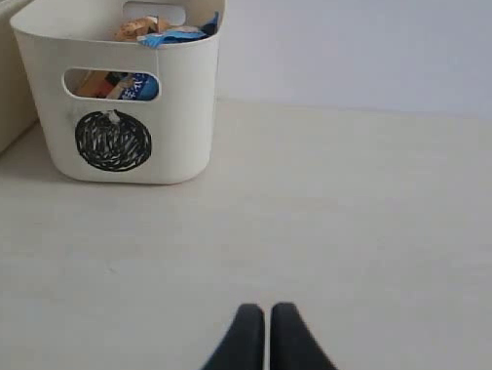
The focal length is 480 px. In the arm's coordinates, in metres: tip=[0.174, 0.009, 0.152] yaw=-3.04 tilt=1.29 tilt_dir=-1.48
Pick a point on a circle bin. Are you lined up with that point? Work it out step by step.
Circle bin: at (162, 136)
Spot straight below the gripper: below the image
Offset right in the image ≈ -0.093 m
Offset up in the image ≈ 0.314 m
Image right, in the arm's axes = (cos(yaw), sin(yaw)) = (cos(-3.04), sin(-3.04)) = (-0.995, -0.101)
Image up, in the arm's axes = (-sin(yaw), cos(yaw)) = (0.101, -0.995)
Move = offset right × image right + offset up × image up = -0.093 × (-0.995, -0.101) + 0.314 × (0.101, -0.995) = (0.124, -0.303) m
Target = tip + move = (0.174, 0.009) + (0.124, -0.303) = (0.298, -0.294) m
Length of the move = √(0.124² + (-0.303)²) = 0.327 m
Lined up (within 0.02 m)? 0.327 ≥ 0.02, so no
